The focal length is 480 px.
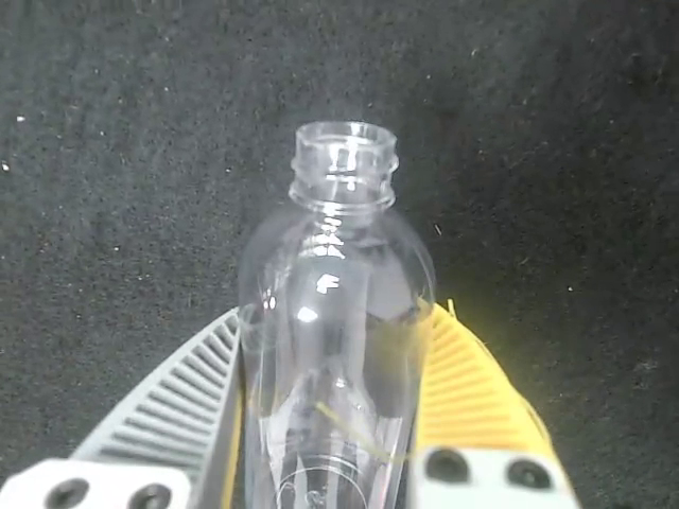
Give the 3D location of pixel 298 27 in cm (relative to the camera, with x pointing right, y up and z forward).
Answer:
(-0.8, 5.7, 12.5)

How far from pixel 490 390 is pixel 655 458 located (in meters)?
0.113

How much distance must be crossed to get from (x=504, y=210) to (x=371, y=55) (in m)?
0.057

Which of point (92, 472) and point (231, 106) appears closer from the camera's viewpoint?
point (92, 472)

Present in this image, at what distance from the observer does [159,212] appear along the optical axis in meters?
0.145

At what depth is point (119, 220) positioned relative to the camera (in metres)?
0.147

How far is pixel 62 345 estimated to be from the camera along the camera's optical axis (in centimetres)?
16.4

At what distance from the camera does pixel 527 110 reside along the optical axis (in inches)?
5.05

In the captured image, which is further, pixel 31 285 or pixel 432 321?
pixel 31 285

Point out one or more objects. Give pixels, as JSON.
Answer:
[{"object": "clear bottle", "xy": [335, 276]}]

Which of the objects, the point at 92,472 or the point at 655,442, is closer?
the point at 92,472

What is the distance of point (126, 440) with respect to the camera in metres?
0.083

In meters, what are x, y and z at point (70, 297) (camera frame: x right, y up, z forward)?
(-0.083, -0.016, 0.157)

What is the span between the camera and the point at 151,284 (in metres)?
0.154

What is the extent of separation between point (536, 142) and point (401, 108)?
0.123 ft

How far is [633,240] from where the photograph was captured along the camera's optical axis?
138mm

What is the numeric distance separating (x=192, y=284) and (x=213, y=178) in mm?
35

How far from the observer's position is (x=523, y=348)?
15.2 cm
